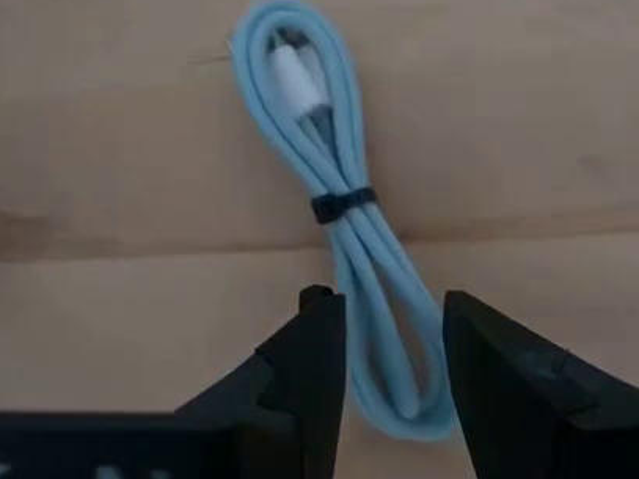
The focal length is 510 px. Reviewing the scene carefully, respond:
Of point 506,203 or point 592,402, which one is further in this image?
point 506,203

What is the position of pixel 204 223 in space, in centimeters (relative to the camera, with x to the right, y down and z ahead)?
(-3.1, -0.4, 14.0)

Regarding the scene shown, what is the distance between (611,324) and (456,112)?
0.065 metres

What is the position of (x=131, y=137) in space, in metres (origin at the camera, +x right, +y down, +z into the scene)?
(-0.051, -0.028, 0.142)

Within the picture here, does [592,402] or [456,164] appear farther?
[456,164]

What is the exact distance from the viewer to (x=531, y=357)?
7.2cm

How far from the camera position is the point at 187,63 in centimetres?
13.7

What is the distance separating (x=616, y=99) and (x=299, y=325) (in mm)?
94

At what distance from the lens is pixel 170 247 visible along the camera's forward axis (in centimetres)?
14.2

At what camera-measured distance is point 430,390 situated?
12.5cm

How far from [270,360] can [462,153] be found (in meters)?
0.077

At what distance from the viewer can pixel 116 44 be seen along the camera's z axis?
0.460 feet

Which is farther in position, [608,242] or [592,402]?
[608,242]

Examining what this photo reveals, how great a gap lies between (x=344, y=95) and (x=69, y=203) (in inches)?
3.34

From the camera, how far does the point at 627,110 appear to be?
11.6 cm

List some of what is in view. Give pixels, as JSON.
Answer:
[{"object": "black tie", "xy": [349, 198]}]

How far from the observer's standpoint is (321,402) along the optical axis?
0.246 ft

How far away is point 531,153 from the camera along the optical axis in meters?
0.121
